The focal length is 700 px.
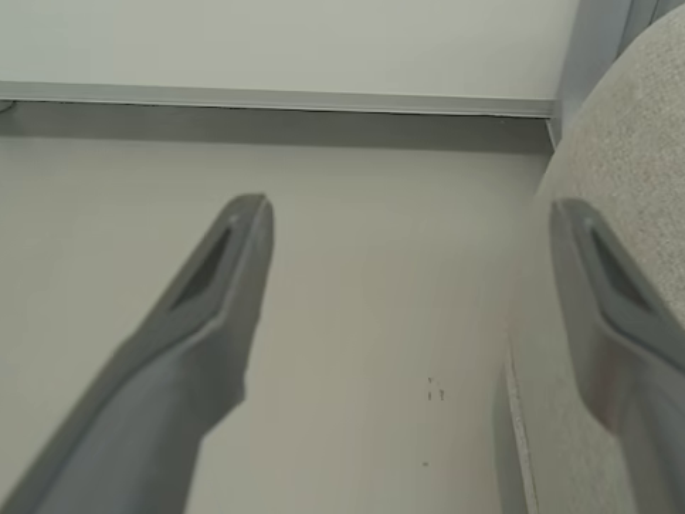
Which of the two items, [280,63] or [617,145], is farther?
[280,63]

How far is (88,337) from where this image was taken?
536mm

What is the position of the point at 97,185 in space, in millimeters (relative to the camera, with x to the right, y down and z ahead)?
(-221, -66, 636)

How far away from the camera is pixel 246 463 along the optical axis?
0.476 metres

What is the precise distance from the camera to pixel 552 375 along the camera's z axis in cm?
30.2

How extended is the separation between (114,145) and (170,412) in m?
0.638

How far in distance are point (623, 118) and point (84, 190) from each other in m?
0.501

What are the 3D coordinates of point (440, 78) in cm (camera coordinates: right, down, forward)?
(8.6, -15.6, 59.1)

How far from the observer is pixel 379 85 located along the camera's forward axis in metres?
0.598

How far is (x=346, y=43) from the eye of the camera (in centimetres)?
56.7

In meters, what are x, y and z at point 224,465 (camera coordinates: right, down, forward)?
(-0.075, 0.132, 0.475)

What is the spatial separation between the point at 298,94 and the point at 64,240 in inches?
9.11

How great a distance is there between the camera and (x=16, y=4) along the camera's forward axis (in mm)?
549

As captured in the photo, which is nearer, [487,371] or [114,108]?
[487,371]

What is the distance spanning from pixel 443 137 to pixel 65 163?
1.182ft

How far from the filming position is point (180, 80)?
0.600m

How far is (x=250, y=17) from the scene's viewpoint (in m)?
0.551

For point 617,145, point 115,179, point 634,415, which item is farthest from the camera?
point 115,179

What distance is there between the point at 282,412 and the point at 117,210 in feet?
0.805

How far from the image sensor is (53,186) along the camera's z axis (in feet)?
2.087

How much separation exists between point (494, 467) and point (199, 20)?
40.3 centimetres

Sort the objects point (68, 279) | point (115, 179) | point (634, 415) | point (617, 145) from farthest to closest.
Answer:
point (115, 179)
point (68, 279)
point (617, 145)
point (634, 415)
